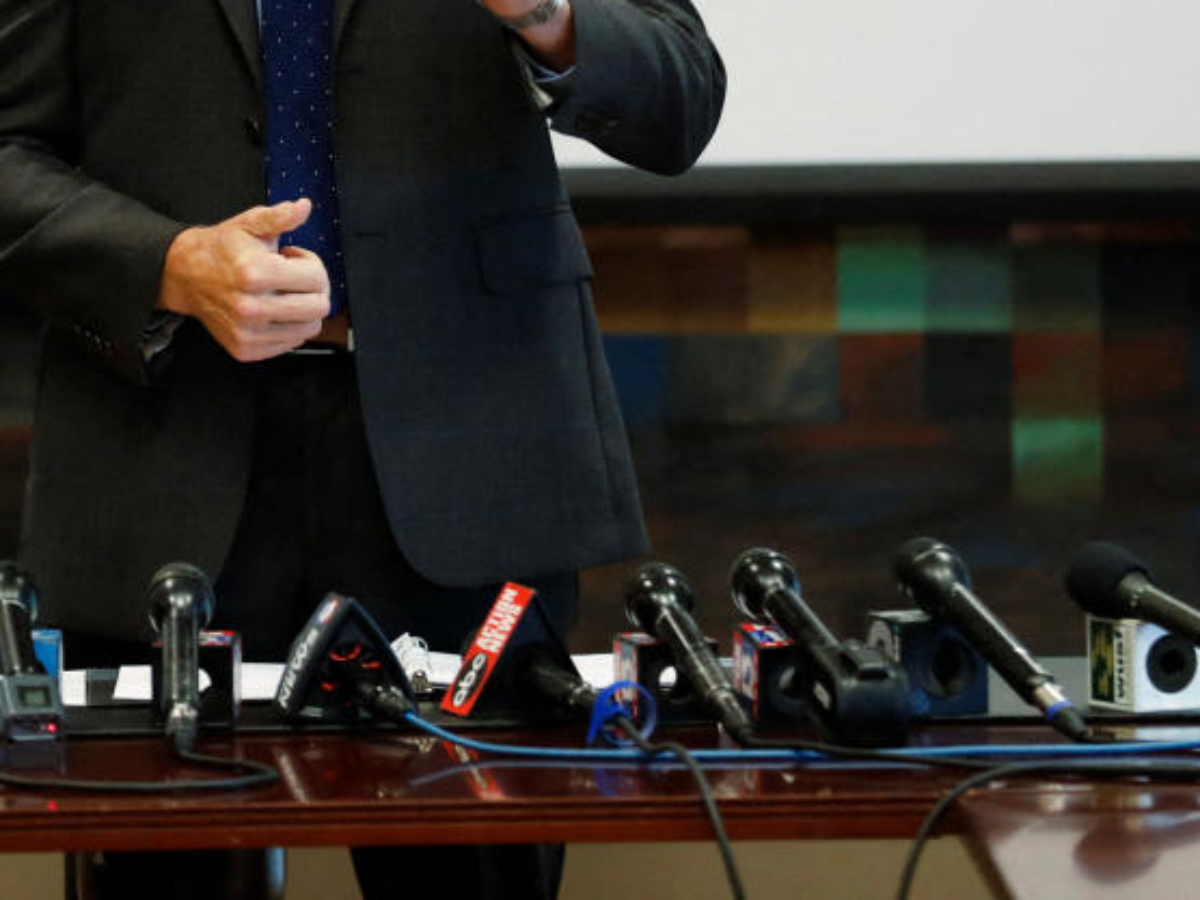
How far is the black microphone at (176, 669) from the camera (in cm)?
440.2
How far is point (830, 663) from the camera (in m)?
4.38
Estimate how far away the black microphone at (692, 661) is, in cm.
443.3
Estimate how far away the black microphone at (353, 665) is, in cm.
442.5
